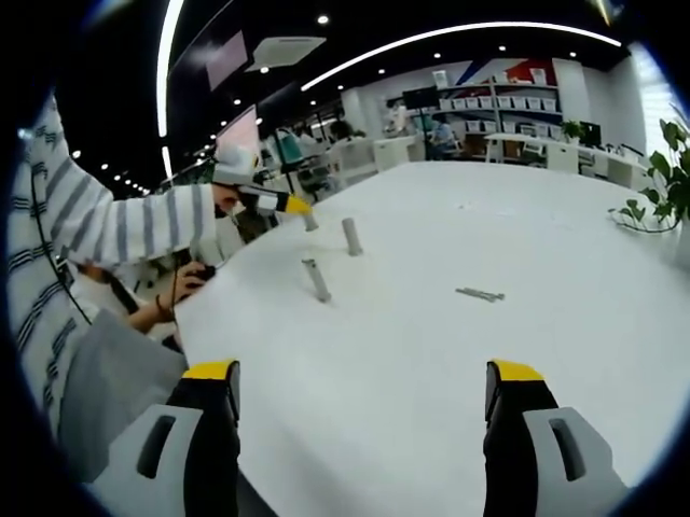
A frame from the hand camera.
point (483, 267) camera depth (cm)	28
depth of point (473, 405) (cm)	14
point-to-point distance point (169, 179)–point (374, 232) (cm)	566
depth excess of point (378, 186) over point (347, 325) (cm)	51
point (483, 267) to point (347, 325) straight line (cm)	20
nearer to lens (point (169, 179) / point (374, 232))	point (374, 232)
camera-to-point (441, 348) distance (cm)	20
